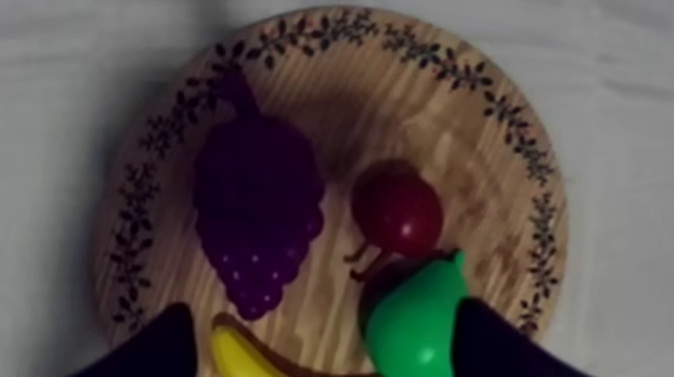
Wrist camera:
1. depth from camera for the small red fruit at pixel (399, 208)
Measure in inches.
10.2 in
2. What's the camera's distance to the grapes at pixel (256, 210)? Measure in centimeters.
23.1 cm
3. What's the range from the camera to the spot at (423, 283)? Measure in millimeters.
277 mm
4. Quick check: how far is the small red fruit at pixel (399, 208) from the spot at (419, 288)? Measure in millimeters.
51 mm
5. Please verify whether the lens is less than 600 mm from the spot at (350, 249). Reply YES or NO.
YES
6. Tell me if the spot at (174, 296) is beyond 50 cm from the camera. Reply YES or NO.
NO
